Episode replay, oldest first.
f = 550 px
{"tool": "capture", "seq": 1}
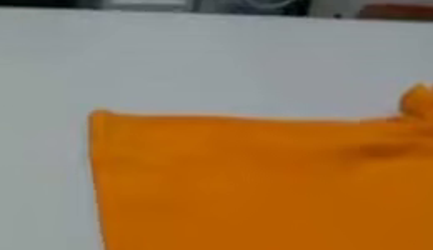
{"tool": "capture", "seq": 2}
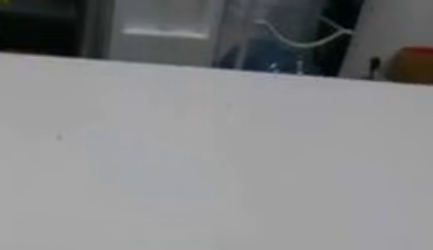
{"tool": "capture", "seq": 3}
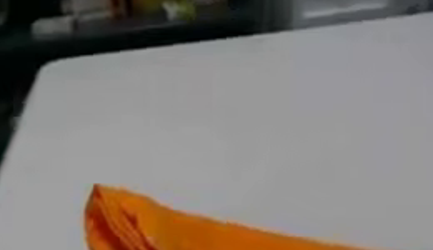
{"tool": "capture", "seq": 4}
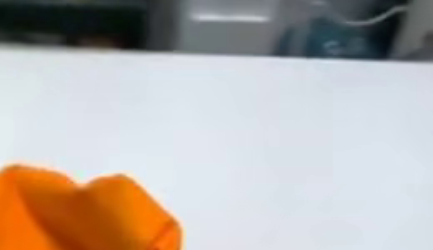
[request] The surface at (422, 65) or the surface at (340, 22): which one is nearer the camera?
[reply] The surface at (422, 65)
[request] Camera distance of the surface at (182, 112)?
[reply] ~531 mm
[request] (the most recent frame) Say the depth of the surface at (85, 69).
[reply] ~578 mm
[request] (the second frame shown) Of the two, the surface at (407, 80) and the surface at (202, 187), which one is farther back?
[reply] The surface at (407, 80)
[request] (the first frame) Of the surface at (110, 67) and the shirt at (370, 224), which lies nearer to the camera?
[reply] The shirt at (370, 224)
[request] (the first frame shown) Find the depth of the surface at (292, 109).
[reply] ~563 mm
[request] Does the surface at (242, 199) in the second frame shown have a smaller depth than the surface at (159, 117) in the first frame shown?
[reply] Yes
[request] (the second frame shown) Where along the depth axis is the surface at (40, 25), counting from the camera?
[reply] ~1513 mm
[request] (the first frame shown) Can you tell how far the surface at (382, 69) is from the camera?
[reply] ~685 mm
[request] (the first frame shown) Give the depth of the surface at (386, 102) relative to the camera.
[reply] ~609 mm
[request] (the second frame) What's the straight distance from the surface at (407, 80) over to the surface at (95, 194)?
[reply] ~1988 mm
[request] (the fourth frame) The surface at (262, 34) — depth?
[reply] ~1740 mm
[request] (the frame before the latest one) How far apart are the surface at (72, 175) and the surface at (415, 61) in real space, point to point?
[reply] ~343 mm
